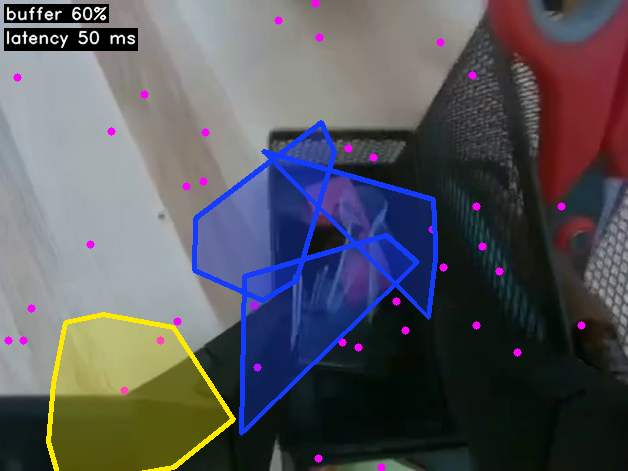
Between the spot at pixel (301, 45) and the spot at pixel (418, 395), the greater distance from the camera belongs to the spot at pixel (301, 45).
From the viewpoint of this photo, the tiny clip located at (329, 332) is 0.160 m away.
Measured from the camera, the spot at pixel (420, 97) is 0.207 m away.
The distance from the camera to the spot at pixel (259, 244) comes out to 0.181 m.
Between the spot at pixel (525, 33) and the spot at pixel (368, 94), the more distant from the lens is the spot at pixel (368, 94).
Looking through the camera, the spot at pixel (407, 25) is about 0.218 m away.
